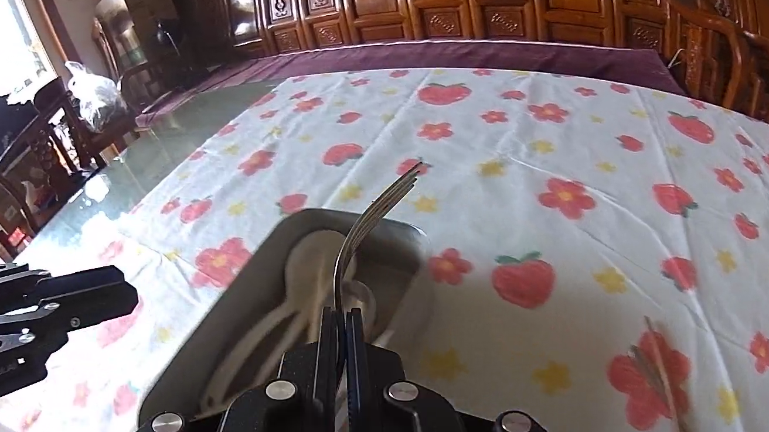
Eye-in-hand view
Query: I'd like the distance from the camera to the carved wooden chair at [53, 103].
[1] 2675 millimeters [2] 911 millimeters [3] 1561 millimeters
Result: 2
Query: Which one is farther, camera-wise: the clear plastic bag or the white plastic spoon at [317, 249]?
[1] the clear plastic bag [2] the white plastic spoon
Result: 1
